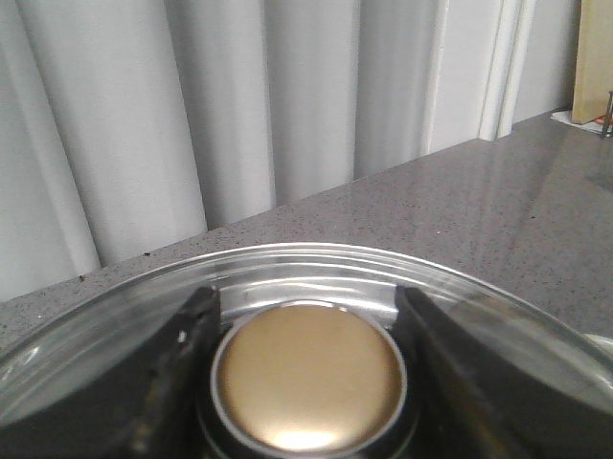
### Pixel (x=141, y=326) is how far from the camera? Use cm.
18.6 centimeters

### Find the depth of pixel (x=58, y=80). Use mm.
407 millimeters

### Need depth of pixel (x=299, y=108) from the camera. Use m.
0.582 meters

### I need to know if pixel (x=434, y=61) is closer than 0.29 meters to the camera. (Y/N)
N

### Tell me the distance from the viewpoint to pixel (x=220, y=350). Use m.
0.098 meters

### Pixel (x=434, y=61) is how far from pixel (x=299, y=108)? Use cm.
22.0 centimeters

